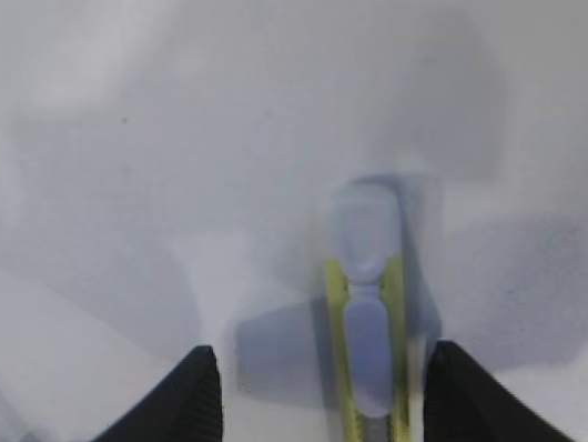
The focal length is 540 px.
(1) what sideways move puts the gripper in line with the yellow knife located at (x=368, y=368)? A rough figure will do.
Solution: Right: 1 centimeter.
